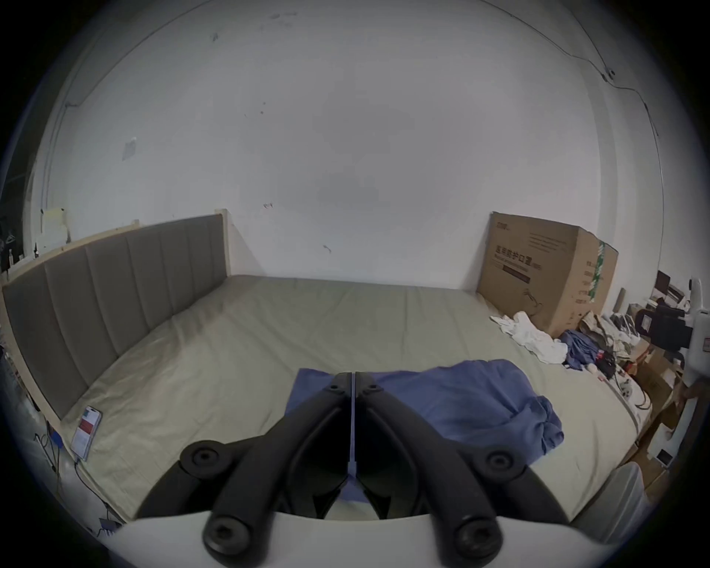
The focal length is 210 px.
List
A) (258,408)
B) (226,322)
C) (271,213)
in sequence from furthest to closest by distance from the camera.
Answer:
(271,213) → (226,322) → (258,408)

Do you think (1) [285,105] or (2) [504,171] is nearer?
(1) [285,105]

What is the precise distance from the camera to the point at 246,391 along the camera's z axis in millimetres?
389

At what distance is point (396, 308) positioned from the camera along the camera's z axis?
0.862m

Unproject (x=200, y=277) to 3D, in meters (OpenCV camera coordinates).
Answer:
(-0.717, -0.035, 0.810)

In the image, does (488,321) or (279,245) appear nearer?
(488,321)

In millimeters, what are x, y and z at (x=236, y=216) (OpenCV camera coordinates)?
(-662, -385, 1016)

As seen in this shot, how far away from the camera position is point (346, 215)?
1036 mm

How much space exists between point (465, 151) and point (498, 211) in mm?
403

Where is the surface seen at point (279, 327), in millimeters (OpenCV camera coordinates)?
(-247, 138, 653)

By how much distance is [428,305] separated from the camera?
916mm

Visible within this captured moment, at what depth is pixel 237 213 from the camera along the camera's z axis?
1.012m

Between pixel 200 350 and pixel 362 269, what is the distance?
86.2 centimetres

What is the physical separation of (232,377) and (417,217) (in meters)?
1.051

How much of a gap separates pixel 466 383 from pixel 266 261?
1.092 m

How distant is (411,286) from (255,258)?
2.934 feet

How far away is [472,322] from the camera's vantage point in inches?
30.54

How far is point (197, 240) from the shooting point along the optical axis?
2.501 feet

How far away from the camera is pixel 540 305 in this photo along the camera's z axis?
25.87 inches

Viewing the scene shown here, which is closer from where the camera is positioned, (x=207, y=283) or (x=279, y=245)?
(x=207, y=283)

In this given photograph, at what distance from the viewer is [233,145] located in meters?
0.869

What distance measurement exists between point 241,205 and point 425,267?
1.081 meters

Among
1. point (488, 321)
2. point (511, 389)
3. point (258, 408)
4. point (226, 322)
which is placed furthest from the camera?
point (488, 321)
